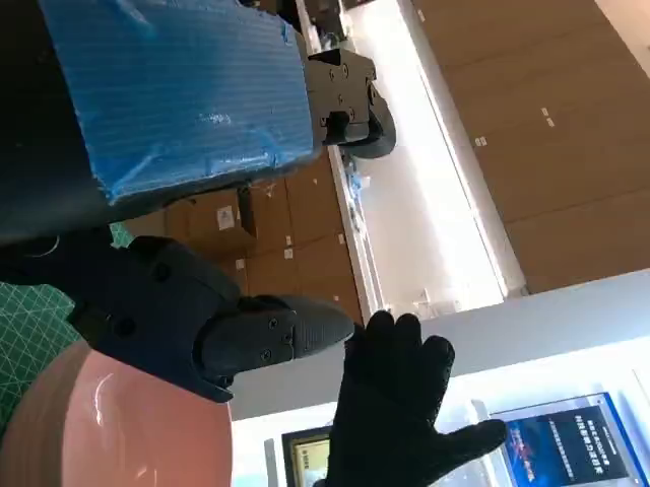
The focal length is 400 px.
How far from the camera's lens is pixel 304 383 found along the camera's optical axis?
0.95 meters

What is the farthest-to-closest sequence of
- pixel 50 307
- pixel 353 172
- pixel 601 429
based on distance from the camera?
1. pixel 353 172
2. pixel 601 429
3. pixel 50 307

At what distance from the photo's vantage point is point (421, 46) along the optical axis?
232.8 centimetres

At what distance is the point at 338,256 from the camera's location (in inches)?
72.74

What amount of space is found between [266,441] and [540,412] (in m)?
0.68

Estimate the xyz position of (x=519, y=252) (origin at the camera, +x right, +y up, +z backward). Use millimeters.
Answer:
(815, -25, -1649)

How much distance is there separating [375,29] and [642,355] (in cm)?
253.3

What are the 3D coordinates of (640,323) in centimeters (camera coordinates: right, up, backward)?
(69.3, -16.9, -86.3)

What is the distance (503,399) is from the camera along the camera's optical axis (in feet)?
3.23

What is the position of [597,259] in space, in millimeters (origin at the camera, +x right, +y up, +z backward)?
(1082, -52, -1558)

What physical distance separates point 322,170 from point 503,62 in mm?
1104

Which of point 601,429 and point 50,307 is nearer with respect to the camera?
point 50,307

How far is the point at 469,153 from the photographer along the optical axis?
1.97 m

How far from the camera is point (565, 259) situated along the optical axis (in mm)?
1590

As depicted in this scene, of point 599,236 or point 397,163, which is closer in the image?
point 599,236

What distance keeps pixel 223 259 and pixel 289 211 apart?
0.41m

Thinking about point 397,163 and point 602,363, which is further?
point 397,163

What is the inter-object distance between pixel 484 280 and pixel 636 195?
0.69 m

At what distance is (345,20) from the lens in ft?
9.24

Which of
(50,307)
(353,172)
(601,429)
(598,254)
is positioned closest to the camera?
(50,307)

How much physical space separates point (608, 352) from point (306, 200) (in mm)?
1431

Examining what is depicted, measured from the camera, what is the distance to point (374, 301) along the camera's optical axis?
1.80 metres

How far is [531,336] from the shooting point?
2.960 feet
